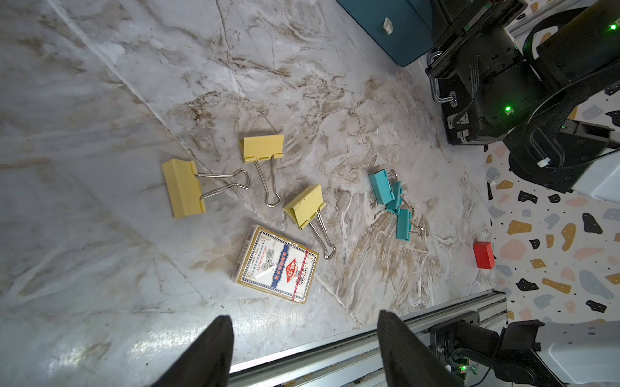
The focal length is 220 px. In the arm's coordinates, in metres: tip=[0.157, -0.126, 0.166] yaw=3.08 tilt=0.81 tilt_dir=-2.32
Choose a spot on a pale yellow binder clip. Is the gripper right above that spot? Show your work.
Pale yellow binder clip: pixel (306, 206)
Where the gripper would land: (220, 270)
Offset right in the image ≈ 0.095 m
Offset up in the image ≈ 0.066 m
Image right, in the arm's axes = (cos(yaw), sin(yaw)) = (cos(3.08), sin(3.08)) = (-0.998, 0.062)
Image up, in the arm's axes = (-sin(yaw), cos(yaw)) = (-0.062, -0.998)
Move = offset right × image right + offset up × image up = 0.095 × (-0.998, 0.062) + 0.066 × (-0.062, -0.998) = (-0.099, -0.060) m
New position = tip + move = (0.157, -0.126) + (-0.099, -0.060) = (0.058, -0.186) m
Distance to move = √((-0.099)² + (-0.060)²) = 0.116 m
Lined up (within 0.02 m)? 0.116 ≥ 0.02, so no
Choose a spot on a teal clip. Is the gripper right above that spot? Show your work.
Teal clip: pixel (379, 182)
Where the gripper would land: (220, 270)
Offset right in the image ≈ 0.232 m
Offset up in the image ≈ 0.109 m
Image right, in the arm's axes = (cos(yaw), sin(yaw)) = (cos(3.08), sin(3.08)) = (-0.998, 0.062)
Image up, in the arm's axes = (-sin(yaw), cos(yaw)) = (-0.062, -0.998)
Move = offset right × image right + offset up × image up = 0.232 × (-0.998, 0.062) + 0.109 × (-0.062, -0.998) = (-0.238, -0.094) m
New position = tip + move = (0.157, -0.126) + (-0.238, -0.094) = (-0.081, -0.220) m
Distance to move = √((-0.238)² + (-0.094)²) = 0.256 m
Lined up (within 0.02 m)? 0.256 ≥ 0.02, so no
